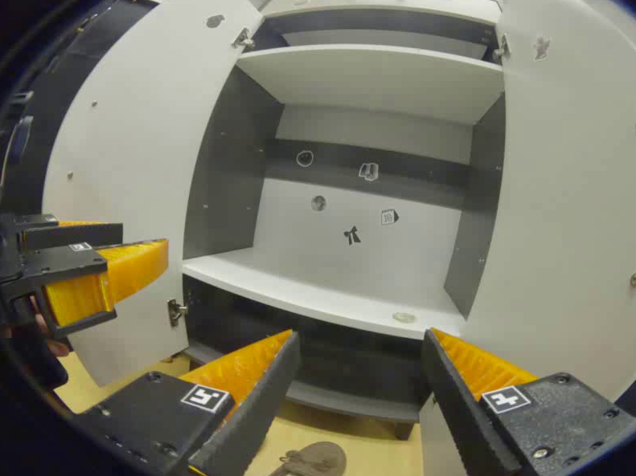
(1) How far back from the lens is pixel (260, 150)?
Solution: 59.7 cm
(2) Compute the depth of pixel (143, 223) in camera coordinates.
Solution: 32.2 cm
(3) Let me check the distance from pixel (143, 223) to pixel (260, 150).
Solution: 37.1 cm
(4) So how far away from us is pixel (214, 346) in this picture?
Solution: 46.3 cm
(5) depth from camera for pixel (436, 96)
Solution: 38.6 cm
